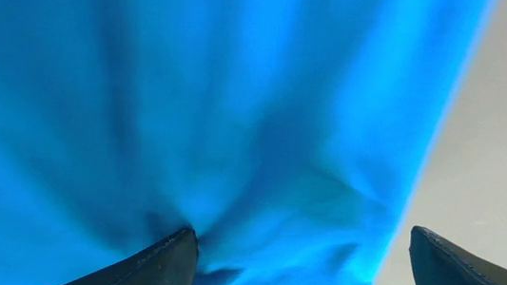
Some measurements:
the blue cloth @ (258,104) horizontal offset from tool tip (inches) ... left by 0.6
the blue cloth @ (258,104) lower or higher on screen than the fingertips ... higher
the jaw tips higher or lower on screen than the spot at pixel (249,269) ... higher
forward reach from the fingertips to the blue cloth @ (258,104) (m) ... 0.018
